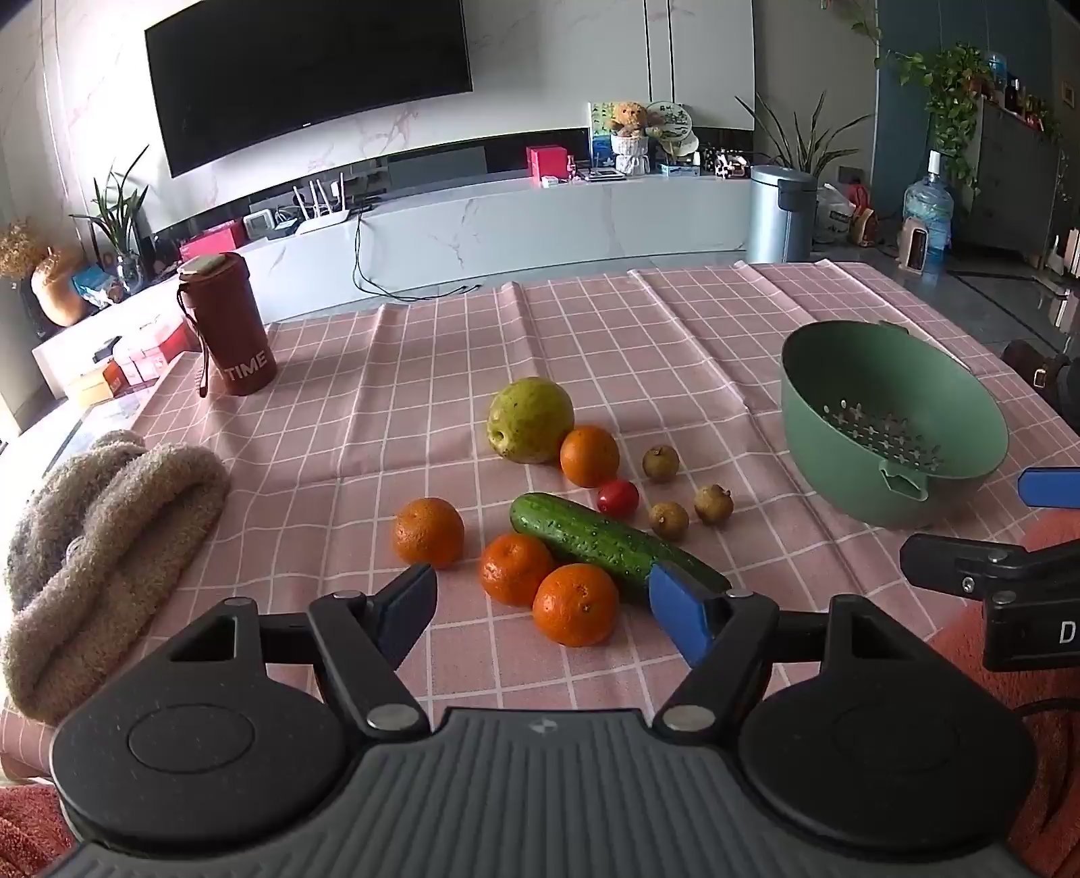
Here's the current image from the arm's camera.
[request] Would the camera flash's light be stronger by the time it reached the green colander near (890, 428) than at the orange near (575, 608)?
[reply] no
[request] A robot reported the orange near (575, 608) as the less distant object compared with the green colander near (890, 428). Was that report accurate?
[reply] yes
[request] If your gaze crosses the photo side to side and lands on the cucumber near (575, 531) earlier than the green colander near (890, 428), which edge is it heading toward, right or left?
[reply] right
